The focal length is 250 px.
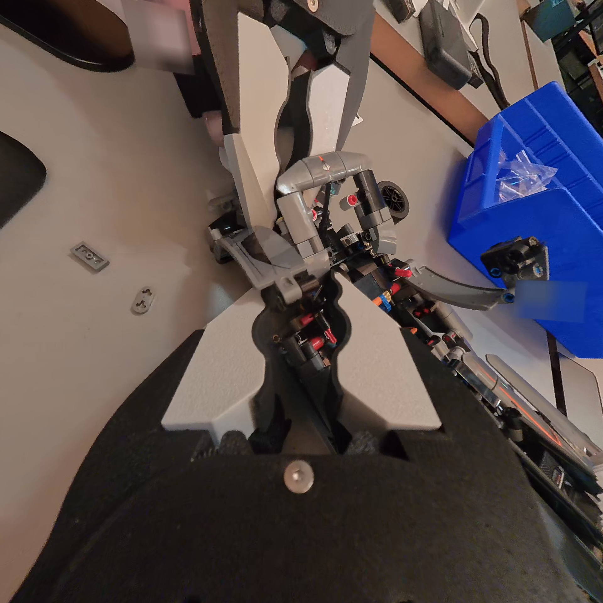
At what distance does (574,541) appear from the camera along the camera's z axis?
0.330 ft

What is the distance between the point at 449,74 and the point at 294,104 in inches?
12.61

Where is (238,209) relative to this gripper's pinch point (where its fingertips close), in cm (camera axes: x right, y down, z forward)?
(-4.2, -4.6, 1.6)

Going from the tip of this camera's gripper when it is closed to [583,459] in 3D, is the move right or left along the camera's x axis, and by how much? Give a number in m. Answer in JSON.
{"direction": "right", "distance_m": 0.140}

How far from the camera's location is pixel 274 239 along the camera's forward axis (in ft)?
0.39

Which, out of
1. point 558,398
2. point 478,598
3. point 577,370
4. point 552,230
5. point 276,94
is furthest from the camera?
point 577,370

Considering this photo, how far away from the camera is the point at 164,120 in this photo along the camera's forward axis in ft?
0.60

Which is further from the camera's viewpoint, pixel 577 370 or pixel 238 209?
pixel 577 370

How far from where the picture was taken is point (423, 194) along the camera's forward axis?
0.30m

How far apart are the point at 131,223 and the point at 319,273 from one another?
12.0 centimetres

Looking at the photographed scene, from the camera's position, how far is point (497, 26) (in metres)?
0.55

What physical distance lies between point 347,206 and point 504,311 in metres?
0.27

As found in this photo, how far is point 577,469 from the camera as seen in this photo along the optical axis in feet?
0.39

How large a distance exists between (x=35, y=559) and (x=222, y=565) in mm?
133

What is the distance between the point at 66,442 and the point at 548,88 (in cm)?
53.5

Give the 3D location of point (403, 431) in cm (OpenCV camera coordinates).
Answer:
(2.5, 3.2, 6.2)

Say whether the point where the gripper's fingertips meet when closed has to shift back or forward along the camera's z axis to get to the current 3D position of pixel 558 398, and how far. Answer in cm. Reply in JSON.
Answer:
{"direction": "forward", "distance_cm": 15.3}

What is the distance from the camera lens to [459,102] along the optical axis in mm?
353

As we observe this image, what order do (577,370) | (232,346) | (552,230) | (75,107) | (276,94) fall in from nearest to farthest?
(232,346) → (276,94) → (75,107) → (552,230) → (577,370)

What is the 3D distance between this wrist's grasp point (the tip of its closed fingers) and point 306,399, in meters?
0.08

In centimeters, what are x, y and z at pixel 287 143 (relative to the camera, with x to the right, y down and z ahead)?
(-0.8, -9.6, 15.5)

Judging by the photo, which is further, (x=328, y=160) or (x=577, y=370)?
(x=577, y=370)

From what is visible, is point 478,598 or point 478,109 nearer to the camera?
point 478,598

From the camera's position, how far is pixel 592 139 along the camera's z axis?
312 millimetres

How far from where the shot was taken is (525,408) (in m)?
0.14

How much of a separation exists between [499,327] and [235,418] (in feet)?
1.08

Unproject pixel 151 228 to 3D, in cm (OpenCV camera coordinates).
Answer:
(-9.4, -4.6, 15.9)
